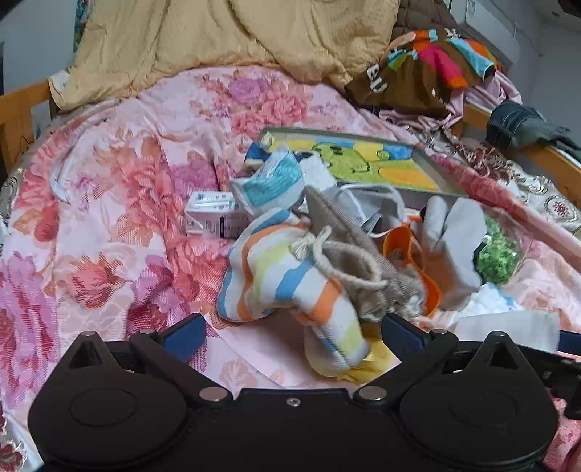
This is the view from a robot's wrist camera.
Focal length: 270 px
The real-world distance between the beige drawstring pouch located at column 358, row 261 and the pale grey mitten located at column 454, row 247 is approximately 12 cm.
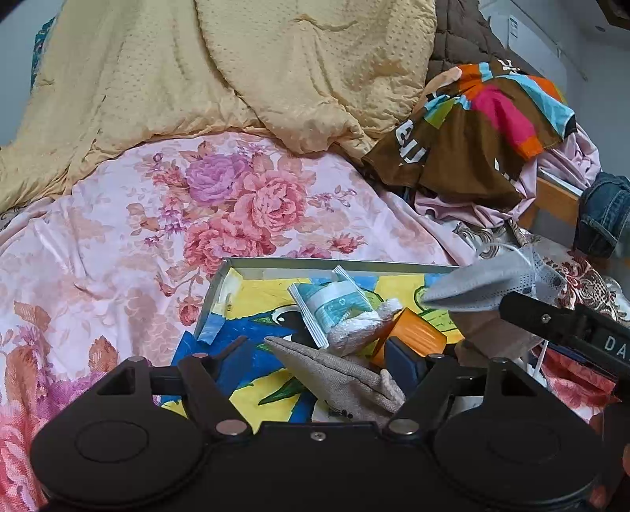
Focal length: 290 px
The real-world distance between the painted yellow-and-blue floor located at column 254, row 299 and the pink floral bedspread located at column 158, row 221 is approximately 24 cm.
